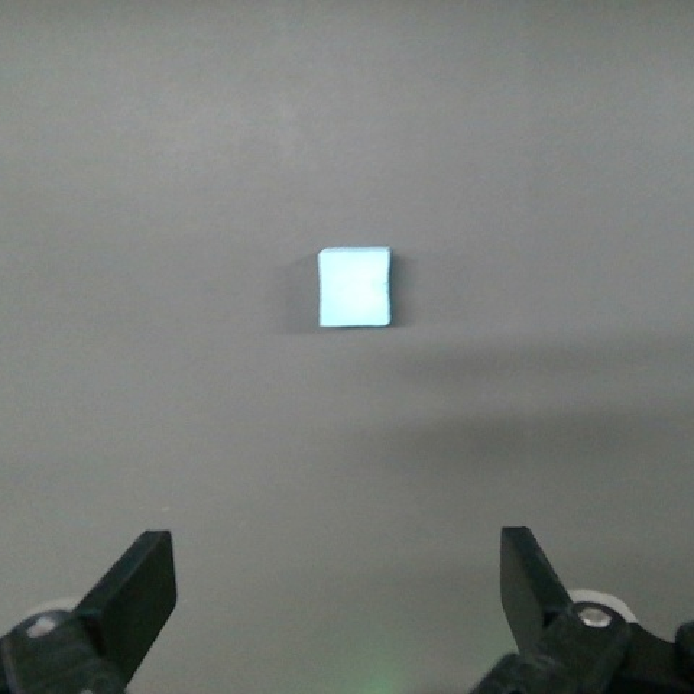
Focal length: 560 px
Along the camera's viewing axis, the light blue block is 47 cm out.
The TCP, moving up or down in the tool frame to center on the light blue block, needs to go 10 cm up.
